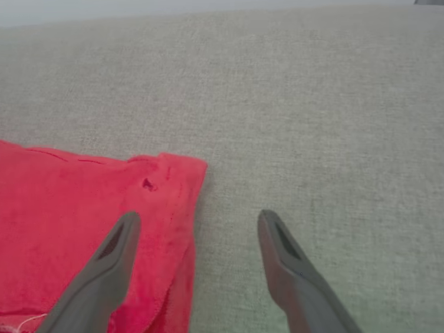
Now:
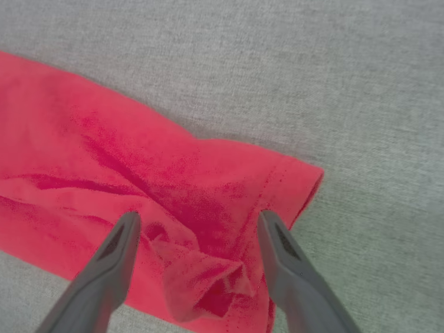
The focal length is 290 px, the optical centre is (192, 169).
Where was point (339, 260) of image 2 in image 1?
out of view
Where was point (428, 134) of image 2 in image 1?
[264, 313]
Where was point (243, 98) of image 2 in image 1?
hidden
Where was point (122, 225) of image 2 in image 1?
on the gripper
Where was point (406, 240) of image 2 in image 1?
out of view
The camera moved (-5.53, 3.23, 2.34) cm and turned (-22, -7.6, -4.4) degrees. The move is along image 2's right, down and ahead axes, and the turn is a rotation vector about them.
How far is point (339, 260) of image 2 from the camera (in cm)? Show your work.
Same point in image 1: out of view, so can't triangulate
Depth by eye ~ 13.5 cm
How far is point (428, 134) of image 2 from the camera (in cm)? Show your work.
Same point in image 1: (264, 313)
Lens distortion: too large to triangulate
Depth by eye ~ 12.9 cm
